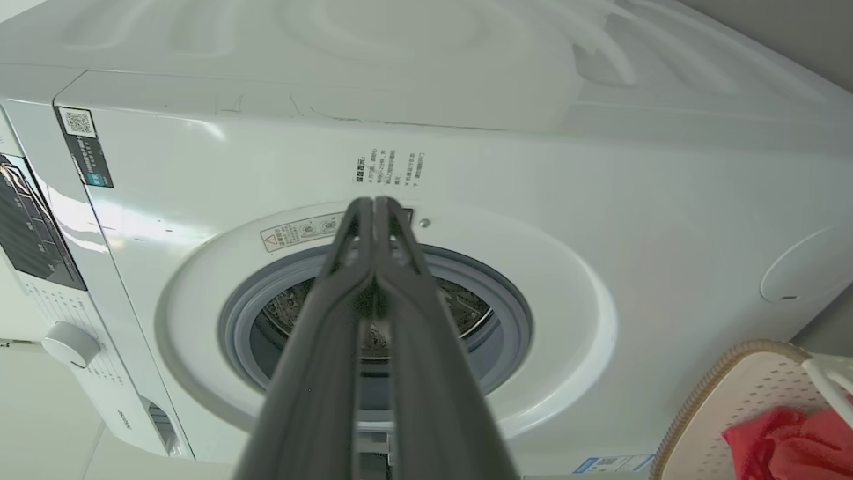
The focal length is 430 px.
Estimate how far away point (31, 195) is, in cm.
33.9
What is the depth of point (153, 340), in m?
0.448
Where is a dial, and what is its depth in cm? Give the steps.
Position in the image: (69, 345)
Endpoints: (47, 332), (94, 358)
Apparent size = sqrt((94 - 47)^2 + (358 - 332)^2) = 54 px
Actual size: about 5.4 cm
Distance from the camera = focal length * actual size / apparent size = 430 * 5.4 / 54 = 43.0 cm
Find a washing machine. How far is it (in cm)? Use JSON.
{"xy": [425, 48], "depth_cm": 41.6}
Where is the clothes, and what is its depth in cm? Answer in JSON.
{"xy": [794, 445], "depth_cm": 39.2}
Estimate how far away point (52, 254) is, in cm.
38.2
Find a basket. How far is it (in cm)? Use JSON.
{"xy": [741, 392], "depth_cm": 42.9}
